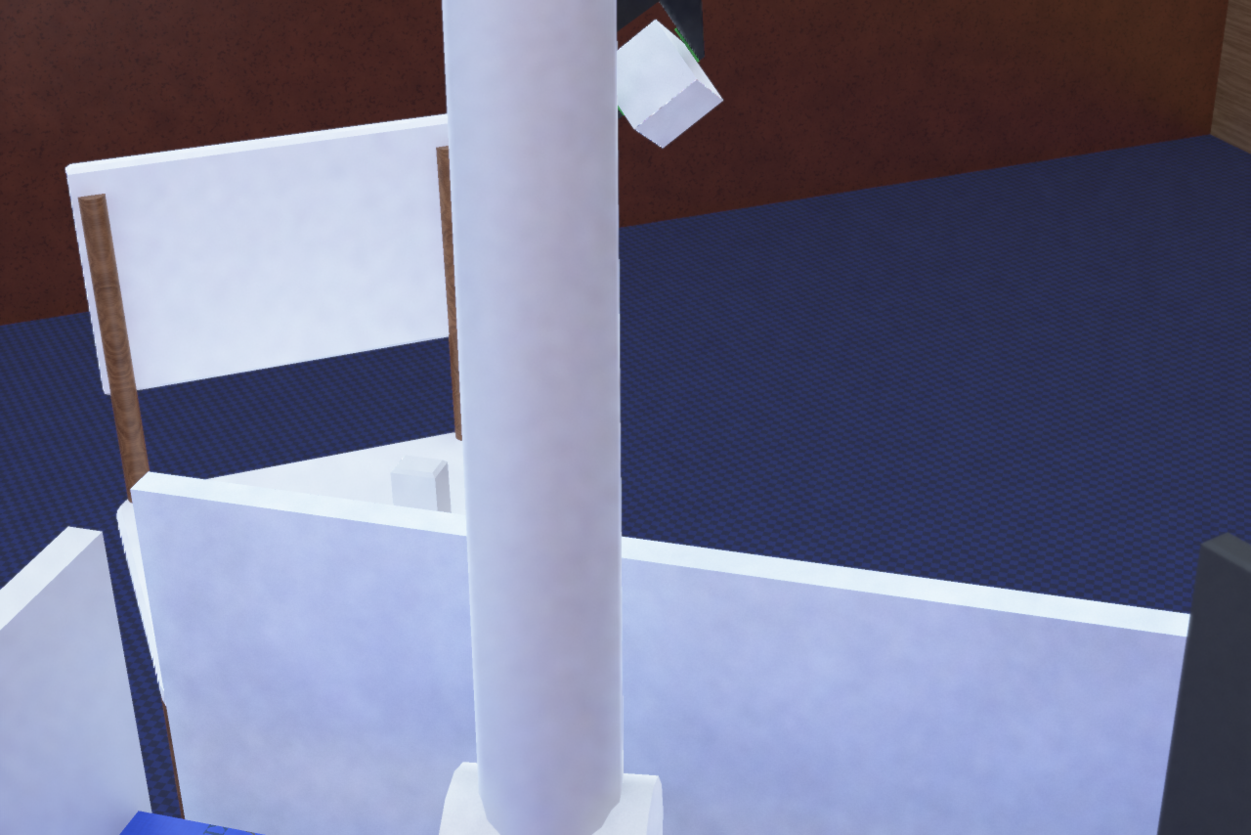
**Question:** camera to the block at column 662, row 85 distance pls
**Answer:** 1.06 m.

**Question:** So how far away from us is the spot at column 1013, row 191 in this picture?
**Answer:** 4.12 m.

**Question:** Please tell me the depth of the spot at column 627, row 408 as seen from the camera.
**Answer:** 3.22 m.

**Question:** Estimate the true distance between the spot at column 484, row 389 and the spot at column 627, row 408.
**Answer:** 2.51 m.

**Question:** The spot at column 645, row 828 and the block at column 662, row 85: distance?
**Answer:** 0.46 m.

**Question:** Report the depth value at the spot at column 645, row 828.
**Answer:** 0.78 m.

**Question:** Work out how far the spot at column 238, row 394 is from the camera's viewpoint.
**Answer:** 3.29 m.

